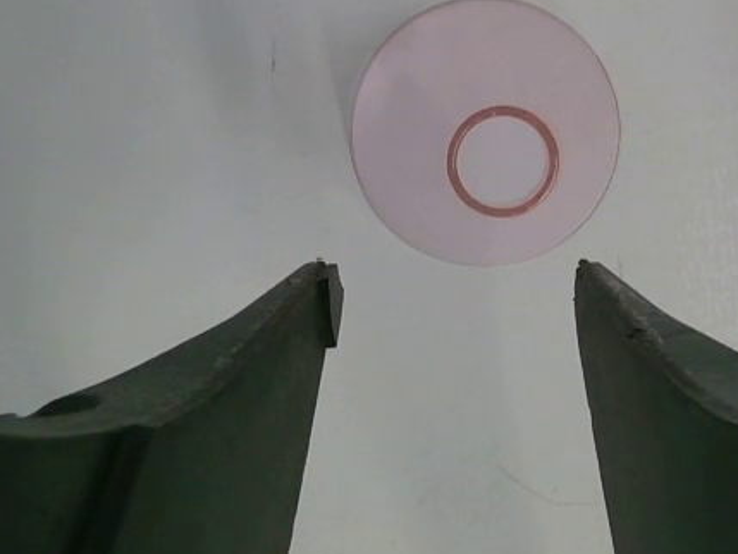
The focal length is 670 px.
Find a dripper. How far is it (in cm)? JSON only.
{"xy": [485, 153], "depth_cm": 28.7}
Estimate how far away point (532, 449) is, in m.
0.31
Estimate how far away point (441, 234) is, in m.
0.29
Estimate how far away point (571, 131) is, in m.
0.29
